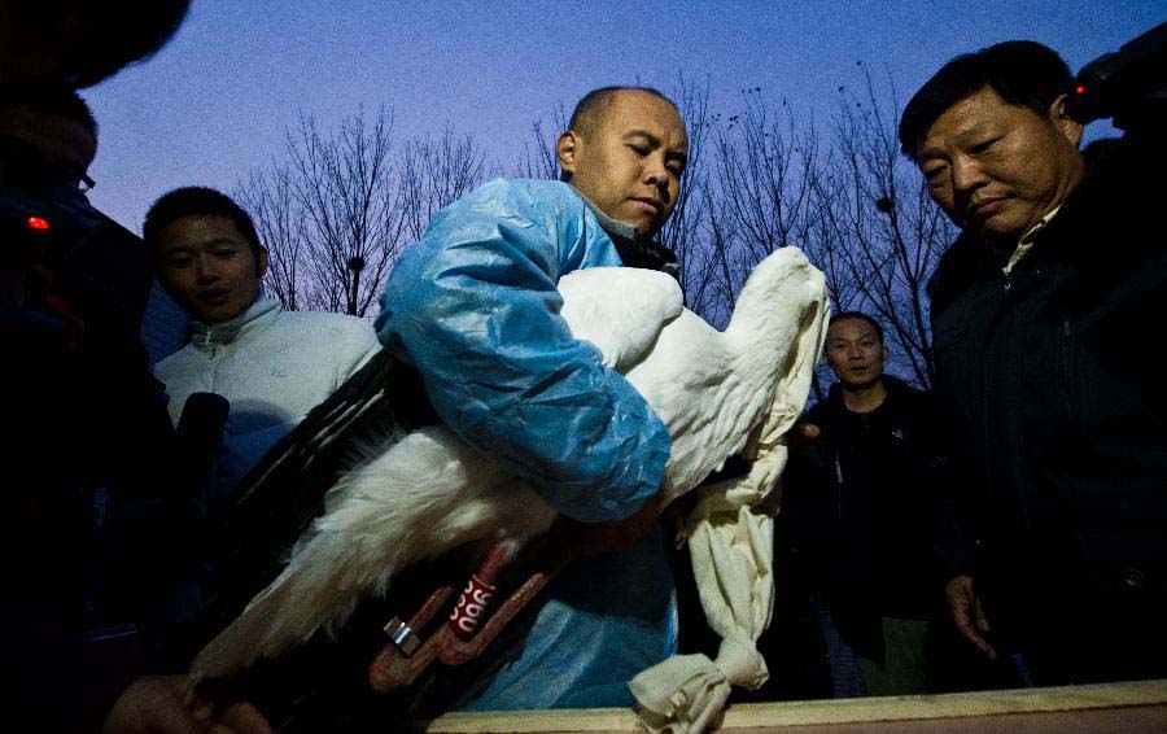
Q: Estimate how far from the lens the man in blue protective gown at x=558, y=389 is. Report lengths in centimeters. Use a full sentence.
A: From the viewpoint of this photo, the man in blue protective gown at x=558, y=389 is 97.6 cm away.
